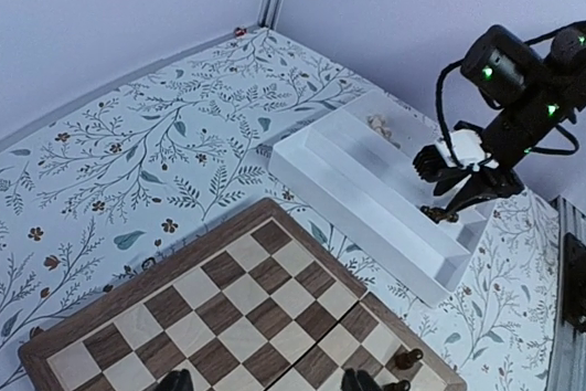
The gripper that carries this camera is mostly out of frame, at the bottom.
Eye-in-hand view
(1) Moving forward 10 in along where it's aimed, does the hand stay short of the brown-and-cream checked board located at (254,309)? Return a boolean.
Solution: false
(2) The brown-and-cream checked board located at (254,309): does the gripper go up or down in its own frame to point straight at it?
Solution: It's down.
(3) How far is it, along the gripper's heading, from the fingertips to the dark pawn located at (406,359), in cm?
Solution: Around 14.4 cm to go.
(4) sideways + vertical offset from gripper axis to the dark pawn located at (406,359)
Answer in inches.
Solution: Move the gripper 4.8 in to the right and 6.7 in down.
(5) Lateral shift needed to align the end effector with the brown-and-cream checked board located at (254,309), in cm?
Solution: 1.2 cm to the left.
